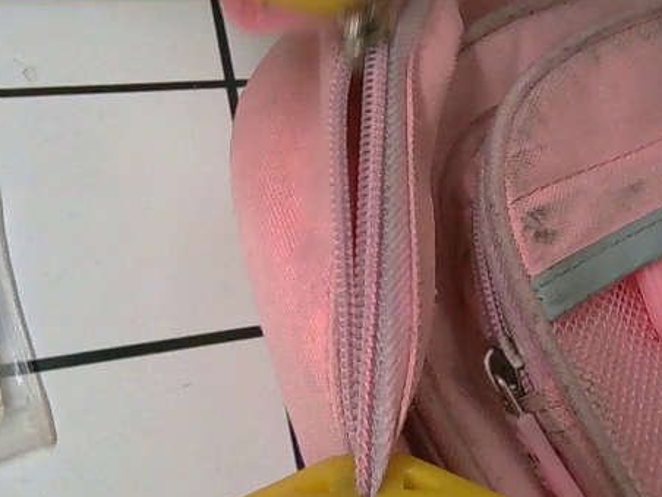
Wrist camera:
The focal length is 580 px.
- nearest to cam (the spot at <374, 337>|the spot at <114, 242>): the spot at <374, 337>
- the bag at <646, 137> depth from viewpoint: 15 cm
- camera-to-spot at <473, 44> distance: 16 cm
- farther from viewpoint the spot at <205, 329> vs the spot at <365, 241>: the spot at <205, 329>
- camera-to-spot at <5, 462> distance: 16 cm
